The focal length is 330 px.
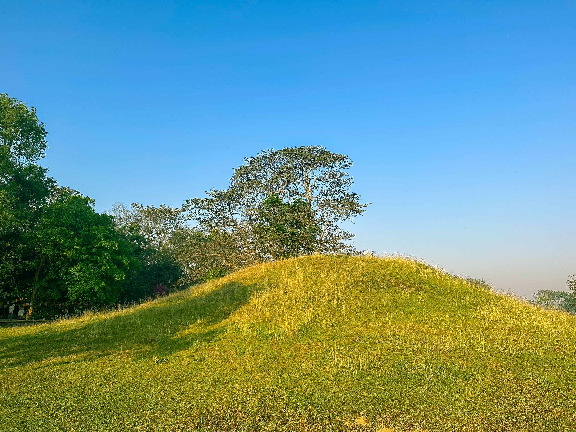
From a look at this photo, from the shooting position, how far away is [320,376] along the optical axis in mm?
7352

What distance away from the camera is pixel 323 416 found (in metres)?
5.59

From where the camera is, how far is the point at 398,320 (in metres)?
11.8

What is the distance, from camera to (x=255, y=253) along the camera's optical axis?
89.2ft

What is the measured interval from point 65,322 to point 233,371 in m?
10.6

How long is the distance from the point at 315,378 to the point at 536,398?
13.5 ft

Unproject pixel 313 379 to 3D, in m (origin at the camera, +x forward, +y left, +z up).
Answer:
(7.16, -0.55, -3.51)

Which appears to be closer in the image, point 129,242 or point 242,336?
point 242,336

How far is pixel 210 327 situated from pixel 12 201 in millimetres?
17766

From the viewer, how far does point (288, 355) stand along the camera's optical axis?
881cm

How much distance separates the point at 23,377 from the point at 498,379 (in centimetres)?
1042

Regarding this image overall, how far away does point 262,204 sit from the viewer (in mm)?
27219

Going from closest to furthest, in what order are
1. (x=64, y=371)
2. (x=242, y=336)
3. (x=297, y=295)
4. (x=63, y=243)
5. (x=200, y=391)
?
(x=200, y=391) → (x=64, y=371) → (x=242, y=336) → (x=297, y=295) → (x=63, y=243)

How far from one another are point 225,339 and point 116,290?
17886 millimetres

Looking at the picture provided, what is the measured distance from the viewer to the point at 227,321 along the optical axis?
1241 cm

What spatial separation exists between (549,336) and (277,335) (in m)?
8.40

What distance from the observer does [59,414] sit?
5.72 m

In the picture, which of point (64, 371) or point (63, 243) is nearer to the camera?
point (64, 371)

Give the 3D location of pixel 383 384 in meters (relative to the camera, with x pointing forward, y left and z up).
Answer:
(6.86, -1.97, -3.45)

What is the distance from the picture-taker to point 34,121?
76.0ft

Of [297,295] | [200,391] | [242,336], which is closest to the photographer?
[200,391]

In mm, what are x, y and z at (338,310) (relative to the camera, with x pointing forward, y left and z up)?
(12672, -1932, -3597)

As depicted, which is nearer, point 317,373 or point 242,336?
point 317,373
